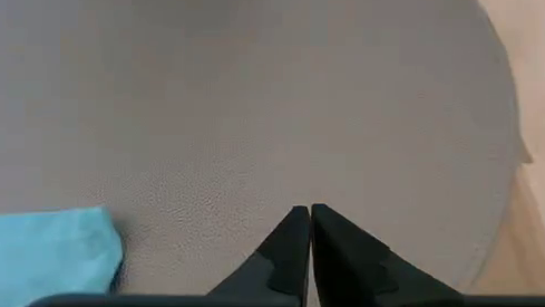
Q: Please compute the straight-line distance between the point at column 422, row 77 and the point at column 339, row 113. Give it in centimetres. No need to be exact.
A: 5
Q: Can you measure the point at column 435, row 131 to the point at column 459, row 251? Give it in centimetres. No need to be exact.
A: 6
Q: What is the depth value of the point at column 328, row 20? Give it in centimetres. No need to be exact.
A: 22
